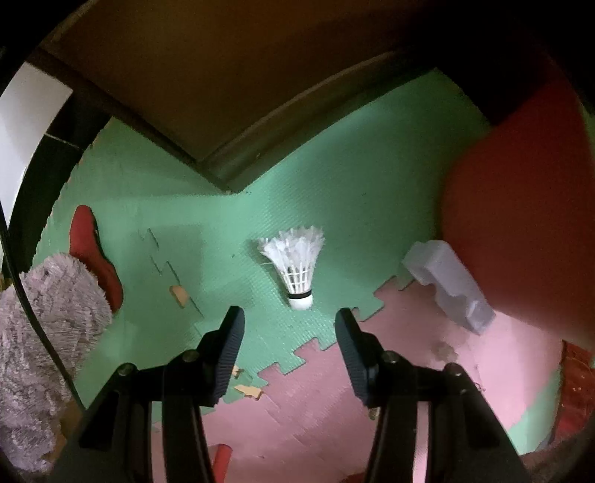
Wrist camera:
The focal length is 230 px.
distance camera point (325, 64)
About 15.6 centimetres.
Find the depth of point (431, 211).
About 24.5 centimetres.
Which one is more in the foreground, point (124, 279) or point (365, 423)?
Point (365, 423).
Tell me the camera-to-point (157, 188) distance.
About 28.7 centimetres.
